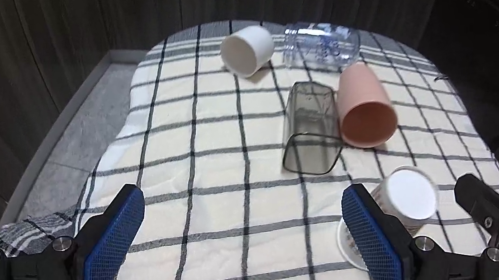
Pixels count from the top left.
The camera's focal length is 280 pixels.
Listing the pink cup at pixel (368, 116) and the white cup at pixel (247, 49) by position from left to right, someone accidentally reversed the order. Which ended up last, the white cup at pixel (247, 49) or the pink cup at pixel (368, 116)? the white cup
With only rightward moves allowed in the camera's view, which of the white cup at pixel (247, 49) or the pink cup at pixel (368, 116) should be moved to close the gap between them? the white cup
